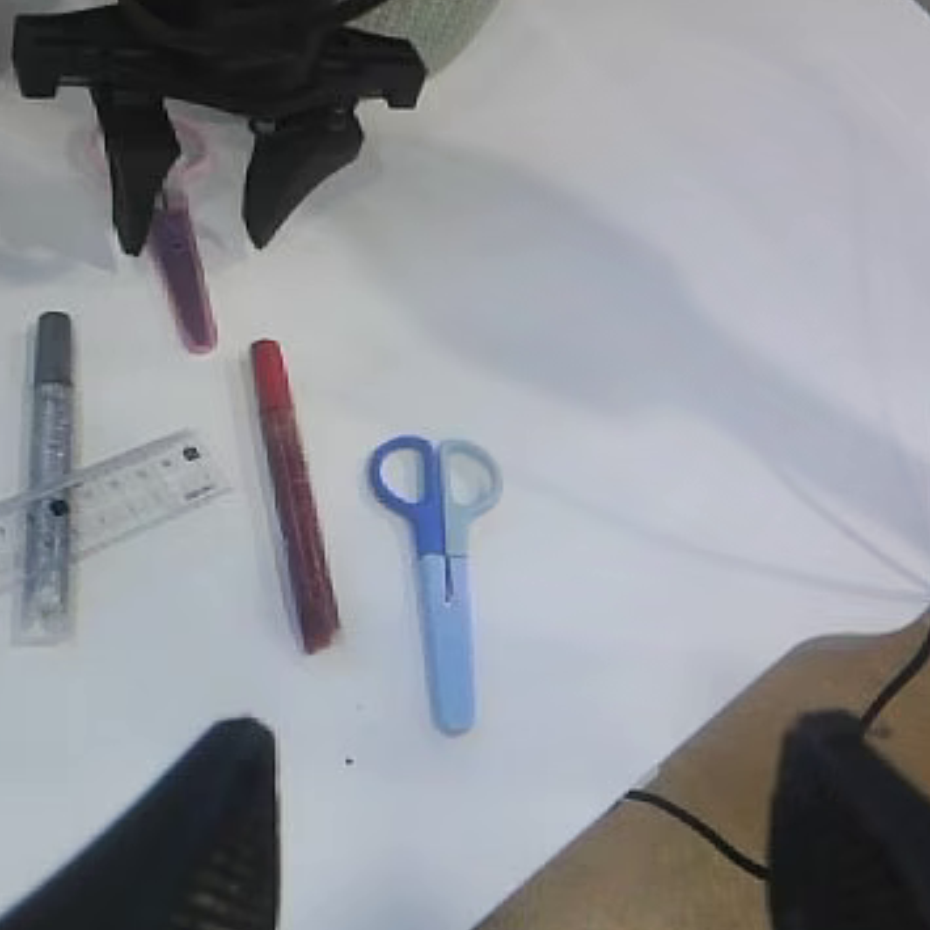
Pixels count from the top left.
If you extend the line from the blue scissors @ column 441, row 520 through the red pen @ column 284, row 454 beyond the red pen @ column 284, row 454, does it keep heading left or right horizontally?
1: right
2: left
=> 2: left
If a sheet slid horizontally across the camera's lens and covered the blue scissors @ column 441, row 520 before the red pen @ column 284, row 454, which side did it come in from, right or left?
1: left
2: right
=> 2: right
